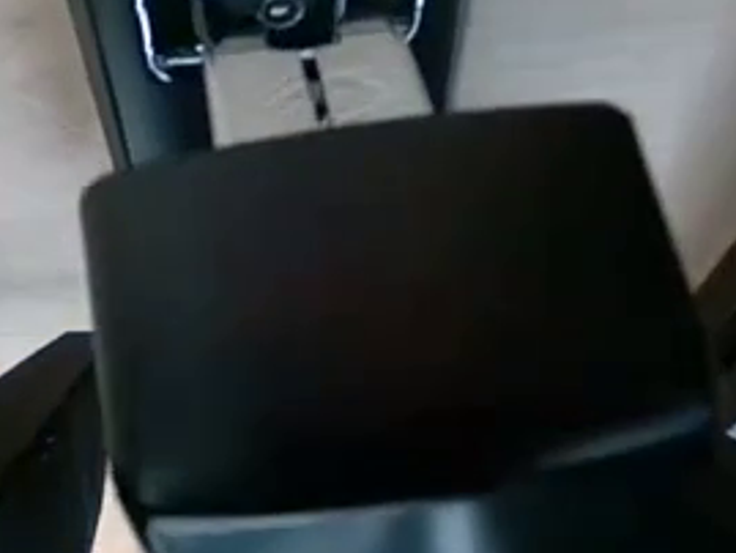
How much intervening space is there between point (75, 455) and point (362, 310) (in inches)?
1.59

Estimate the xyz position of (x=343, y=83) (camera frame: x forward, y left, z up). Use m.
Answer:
(0.075, 0.002, 0.016)

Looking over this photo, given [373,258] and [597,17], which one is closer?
[373,258]

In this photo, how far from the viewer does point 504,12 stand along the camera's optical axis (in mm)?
94

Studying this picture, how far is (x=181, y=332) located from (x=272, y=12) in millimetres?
32

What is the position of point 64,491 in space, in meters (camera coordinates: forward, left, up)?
(0.079, 0.028, -0.020)

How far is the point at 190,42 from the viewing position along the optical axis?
76 mm

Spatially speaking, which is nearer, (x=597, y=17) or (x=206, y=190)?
(x=206, y=190)

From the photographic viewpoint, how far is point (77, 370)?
86 millimetres

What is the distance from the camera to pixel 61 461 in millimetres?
77

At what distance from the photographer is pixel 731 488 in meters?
0.07

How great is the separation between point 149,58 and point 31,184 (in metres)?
0.04

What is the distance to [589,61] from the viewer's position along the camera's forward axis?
0.338 ft

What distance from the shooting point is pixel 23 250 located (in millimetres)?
117

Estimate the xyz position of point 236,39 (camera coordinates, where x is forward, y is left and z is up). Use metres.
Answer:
(0.076, 0.012, 0.021)

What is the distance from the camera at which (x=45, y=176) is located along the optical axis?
0.342 feet

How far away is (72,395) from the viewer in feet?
0.26

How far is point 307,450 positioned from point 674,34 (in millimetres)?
70

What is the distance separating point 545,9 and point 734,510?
2.03 inches

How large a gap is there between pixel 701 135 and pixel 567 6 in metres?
0.03
